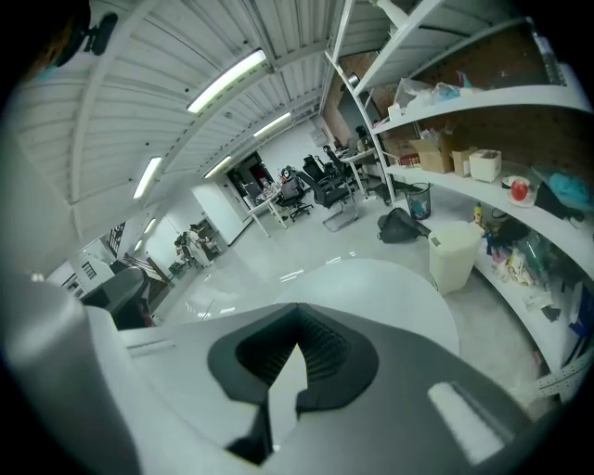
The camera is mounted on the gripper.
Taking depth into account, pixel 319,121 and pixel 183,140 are 4.1 metres apart.
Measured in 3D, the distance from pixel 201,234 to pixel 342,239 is 4.3 metres.
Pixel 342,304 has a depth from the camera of 0.3 metres.
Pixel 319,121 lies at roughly 3.9 metres from the camera.
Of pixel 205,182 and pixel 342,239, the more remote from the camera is pixel 205,182.
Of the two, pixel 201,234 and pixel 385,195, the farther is pixel 201,234.
